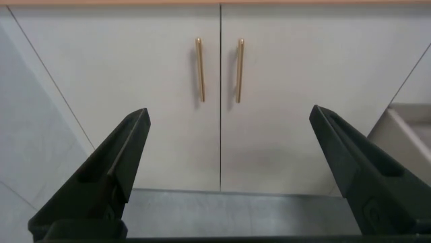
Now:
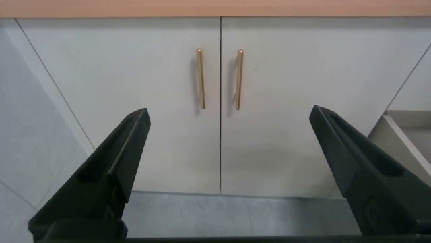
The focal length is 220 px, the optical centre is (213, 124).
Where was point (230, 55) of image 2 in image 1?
[230, 45]
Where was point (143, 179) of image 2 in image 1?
[142, 177]
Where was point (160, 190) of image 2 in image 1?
[159, 187]
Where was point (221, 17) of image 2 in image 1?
[220, 4]
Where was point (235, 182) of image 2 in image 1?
[235, 179]
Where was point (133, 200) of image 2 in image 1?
[133, 198]
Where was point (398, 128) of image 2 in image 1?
[402, 122]
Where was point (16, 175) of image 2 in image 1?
[10, 170]
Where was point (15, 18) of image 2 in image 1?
[8, 7]
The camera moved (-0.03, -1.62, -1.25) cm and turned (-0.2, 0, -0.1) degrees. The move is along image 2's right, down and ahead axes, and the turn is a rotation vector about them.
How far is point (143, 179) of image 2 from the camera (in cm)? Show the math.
Same point in image 1: (142, 177)
Lens distortion: small
With the camera's turn undone = (142, 177) rotated by (0.2, 0, 0.1) degrees = (142, 176)
Parallax in y = 176 - 179 = -3 px, too small to triangulate
Estimated depth ≈ 76.8 cm
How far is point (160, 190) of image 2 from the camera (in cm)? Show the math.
Same point in image 1: (159, 187)
Lens distortion: small
With the camera's turn undone = (159, 187) rotated by (0.2, 0, 0.1) degrees = (159, 186)
Parallax in y = 186 - 190 = -4 px, too small to triangulate
Estimated depth ≈ 81.3 cm
